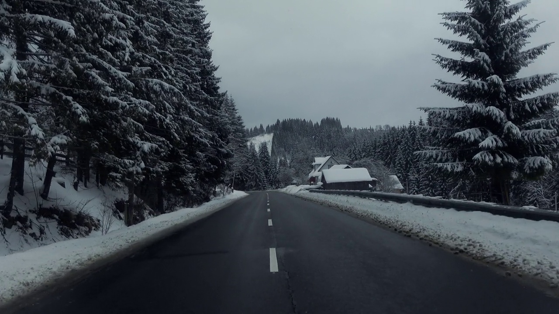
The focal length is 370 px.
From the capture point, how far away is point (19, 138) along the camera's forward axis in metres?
8.84

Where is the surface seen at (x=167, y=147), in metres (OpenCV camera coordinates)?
(-5.07, -0.45, 16.66)

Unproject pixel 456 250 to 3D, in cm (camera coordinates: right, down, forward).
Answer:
(360, 191, 745)

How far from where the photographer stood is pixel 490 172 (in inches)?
627

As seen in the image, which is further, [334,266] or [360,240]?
[360,240]

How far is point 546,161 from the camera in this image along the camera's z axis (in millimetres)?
14609

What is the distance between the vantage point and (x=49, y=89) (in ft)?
29.4

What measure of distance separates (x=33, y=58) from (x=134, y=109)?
9.18 ft

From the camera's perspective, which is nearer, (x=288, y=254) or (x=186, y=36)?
(x=288, y=254)

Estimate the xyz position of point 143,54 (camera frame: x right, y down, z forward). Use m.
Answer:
(-4.95, -3.75, 13.38)

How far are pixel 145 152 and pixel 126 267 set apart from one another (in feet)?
22.3

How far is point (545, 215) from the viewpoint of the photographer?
7.21 metres

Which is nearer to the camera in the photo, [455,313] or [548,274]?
[455,313]

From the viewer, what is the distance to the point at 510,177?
51.8 feet

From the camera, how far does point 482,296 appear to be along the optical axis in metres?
4.71

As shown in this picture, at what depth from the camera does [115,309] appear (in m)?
4.69

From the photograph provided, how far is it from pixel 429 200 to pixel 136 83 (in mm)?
11148

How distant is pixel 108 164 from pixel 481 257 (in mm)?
11211

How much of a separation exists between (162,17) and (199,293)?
1392 centimetres

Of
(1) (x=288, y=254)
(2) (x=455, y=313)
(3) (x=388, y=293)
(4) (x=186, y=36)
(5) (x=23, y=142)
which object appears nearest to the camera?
(2) (x=455, y=313)

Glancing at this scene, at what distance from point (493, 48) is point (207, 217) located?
15.2 m

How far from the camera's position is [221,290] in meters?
5.32

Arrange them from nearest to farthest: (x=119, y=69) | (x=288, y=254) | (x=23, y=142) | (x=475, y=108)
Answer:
(x=288, y=254), (x=23, y=142), (x=119, y=69), (x=475, y=108)
